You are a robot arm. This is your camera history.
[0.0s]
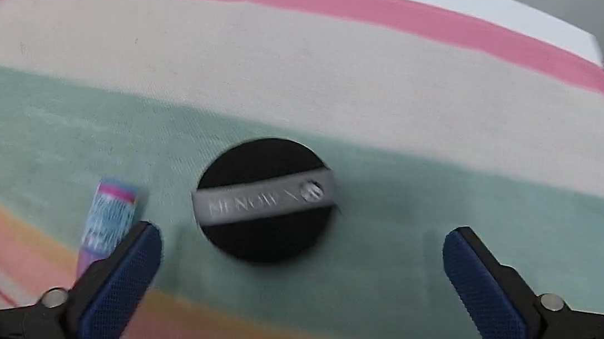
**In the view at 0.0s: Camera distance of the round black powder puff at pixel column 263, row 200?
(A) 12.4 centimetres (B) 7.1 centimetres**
A

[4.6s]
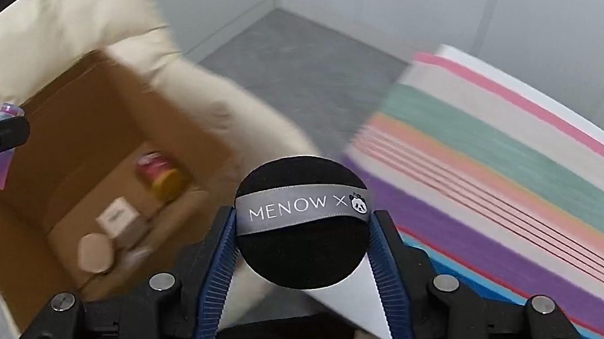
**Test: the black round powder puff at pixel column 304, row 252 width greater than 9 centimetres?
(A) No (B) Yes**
A

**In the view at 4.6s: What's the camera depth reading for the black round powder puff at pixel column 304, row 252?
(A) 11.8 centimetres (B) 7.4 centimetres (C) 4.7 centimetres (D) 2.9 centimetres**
A

